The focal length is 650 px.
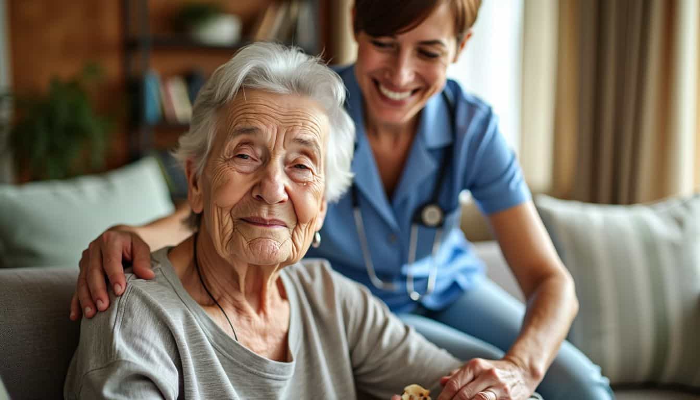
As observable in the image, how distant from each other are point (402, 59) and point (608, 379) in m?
1.18

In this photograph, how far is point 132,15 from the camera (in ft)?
15.3

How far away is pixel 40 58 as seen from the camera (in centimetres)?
450

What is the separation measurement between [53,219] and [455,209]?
126cm

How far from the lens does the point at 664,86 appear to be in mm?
3783

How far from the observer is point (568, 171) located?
4566mm

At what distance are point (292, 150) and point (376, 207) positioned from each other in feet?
1.91

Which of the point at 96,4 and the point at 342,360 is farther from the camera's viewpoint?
the point at 96,4

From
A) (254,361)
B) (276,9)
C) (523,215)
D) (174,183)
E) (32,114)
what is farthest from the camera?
(276,9)

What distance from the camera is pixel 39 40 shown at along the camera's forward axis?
4.48 metres

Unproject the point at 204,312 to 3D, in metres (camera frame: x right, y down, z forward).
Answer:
(-0.26, 0.20, 1.18)

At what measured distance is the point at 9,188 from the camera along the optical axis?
213 cm

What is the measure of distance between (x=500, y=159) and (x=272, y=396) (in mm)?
887

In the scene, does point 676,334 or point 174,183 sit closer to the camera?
point 676,334

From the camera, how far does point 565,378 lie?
1530 mm

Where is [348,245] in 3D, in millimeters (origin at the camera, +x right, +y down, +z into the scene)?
(-5, 124, 1793)

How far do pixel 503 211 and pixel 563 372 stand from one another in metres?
0.43

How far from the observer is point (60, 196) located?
7.03ft

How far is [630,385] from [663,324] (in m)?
0.21

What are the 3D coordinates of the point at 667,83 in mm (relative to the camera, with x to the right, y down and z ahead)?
(1827, -669, 3742)

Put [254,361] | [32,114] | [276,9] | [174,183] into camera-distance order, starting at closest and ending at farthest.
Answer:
[254,361], [174,183], [32,114], [276,9]

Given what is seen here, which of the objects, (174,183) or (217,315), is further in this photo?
(174,183)

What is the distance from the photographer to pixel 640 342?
196 cm
